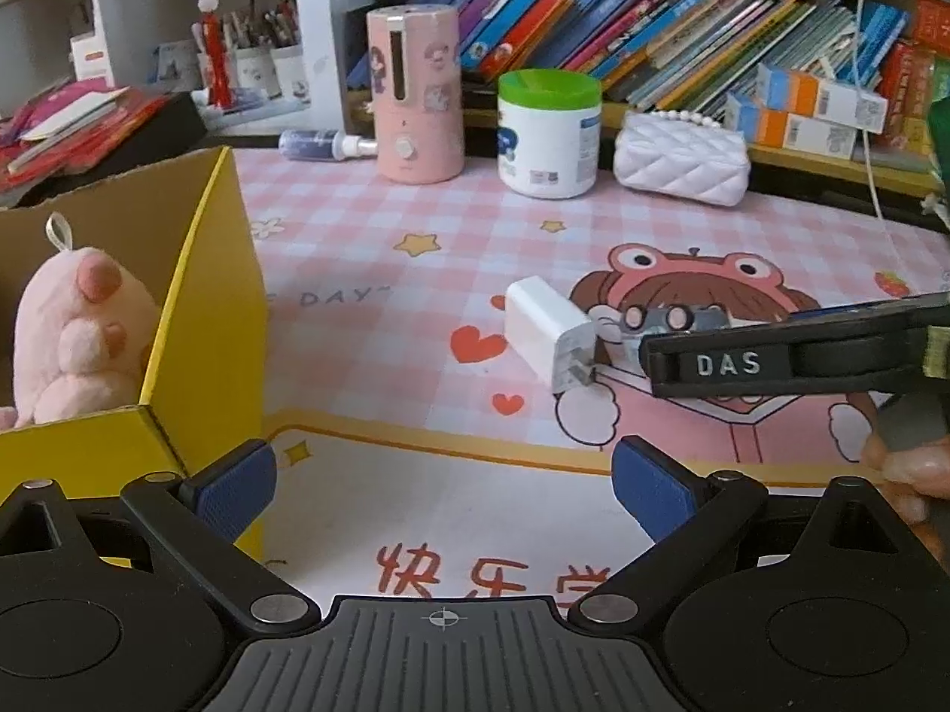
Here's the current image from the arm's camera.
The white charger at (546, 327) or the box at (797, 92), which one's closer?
the white charger

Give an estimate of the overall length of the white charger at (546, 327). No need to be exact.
7 cm

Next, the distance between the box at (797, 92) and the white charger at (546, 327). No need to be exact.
43 cm

